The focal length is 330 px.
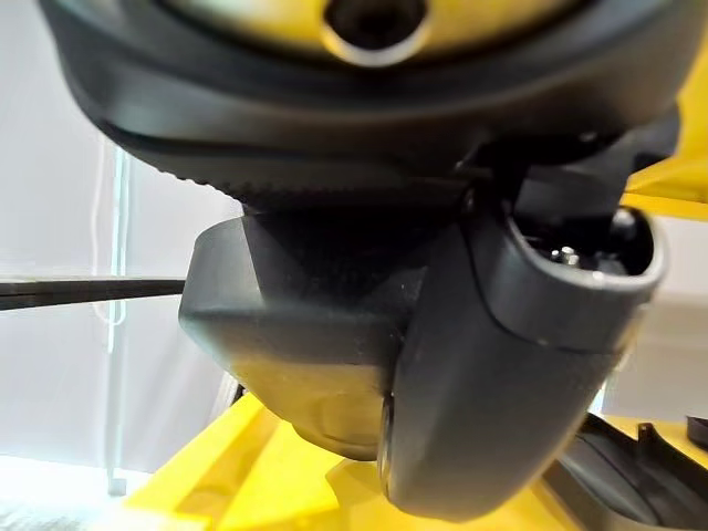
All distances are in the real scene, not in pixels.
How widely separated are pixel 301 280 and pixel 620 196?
0.207 feet

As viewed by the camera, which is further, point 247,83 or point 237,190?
point 237,190

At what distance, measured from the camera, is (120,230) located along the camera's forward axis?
933mm

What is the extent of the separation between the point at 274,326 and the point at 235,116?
4.5cm

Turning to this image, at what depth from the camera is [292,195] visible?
2.76 inches

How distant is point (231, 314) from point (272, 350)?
0.042 ft

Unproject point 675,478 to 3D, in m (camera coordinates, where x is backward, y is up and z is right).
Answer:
(-0.303, -0.185, 0.285)

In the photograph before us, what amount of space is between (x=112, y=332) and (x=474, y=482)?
1.160 m

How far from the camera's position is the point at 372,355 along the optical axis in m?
0.080

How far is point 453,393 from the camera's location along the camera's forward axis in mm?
65

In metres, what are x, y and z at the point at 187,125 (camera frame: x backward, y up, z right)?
(-0.052, 0.024, -0.028)

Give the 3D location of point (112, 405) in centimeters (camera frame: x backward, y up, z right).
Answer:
(-96.6, -36.6, -73.6)

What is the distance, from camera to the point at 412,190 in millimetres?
63

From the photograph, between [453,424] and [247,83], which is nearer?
[247,83]

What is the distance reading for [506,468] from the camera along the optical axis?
0.070 m

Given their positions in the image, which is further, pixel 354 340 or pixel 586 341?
pixel 354 340

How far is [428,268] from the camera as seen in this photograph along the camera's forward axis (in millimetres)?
70

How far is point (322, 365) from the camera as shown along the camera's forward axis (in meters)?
0.084

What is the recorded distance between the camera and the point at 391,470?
90 mm
